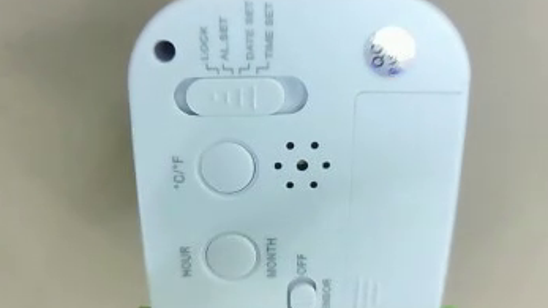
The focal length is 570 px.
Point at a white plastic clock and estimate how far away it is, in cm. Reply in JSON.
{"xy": [299, 105], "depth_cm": 10.6}
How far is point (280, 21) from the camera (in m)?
0.101
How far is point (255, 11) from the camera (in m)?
0.100
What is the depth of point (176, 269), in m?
0.118
